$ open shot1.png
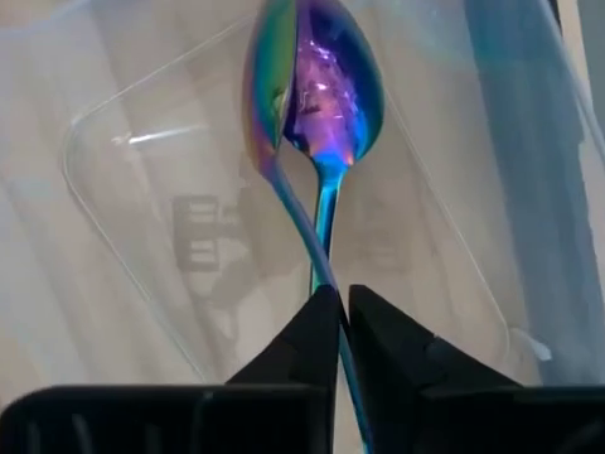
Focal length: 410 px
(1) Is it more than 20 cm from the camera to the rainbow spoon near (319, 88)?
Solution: no
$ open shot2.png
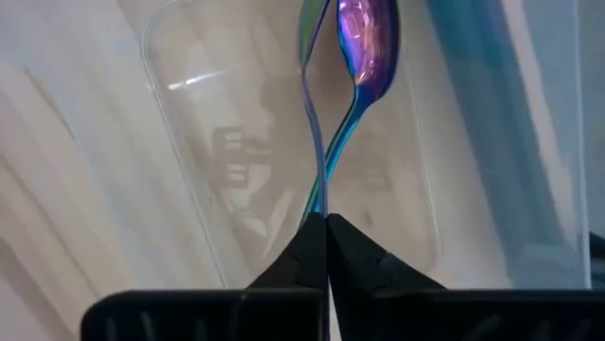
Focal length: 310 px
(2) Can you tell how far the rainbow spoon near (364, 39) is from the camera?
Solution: about 13.0 cm
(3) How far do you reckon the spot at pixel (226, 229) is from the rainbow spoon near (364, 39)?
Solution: about 11.6 cm
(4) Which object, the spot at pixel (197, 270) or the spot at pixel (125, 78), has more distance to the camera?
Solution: the spot at pixel (197, 270)
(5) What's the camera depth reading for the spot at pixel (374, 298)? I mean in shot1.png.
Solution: about 9.5 cm
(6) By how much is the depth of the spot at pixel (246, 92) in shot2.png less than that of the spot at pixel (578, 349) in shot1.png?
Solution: 2.6 cm
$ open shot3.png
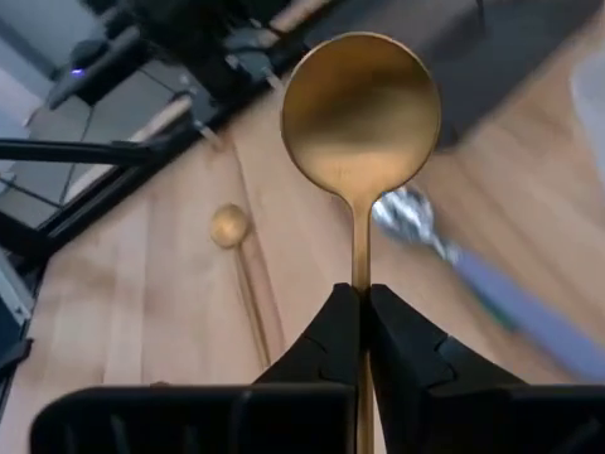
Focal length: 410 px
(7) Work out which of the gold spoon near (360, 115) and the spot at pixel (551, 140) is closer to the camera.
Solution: the gold spoon near (360, 115)
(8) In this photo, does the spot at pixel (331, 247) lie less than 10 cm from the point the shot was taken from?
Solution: no
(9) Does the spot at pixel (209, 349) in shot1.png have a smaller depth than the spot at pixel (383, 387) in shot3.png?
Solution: no
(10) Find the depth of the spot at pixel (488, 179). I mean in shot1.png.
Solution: about 16.1 cm
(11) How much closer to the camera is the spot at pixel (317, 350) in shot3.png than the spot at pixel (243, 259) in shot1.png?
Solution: 9.3 cm
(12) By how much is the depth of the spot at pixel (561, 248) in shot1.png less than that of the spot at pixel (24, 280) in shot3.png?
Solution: 42.3 cm
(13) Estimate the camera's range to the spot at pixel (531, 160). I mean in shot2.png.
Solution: about 15.7 cm
